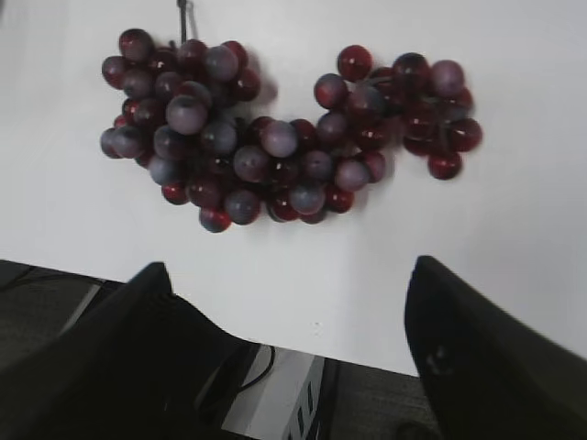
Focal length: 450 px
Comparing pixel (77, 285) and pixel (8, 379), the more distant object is pixel (77, 285).
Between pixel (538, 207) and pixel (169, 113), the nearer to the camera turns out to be pixel (169, 113).
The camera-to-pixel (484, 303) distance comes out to 9 cm.
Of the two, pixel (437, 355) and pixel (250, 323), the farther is pixel (250, 323).
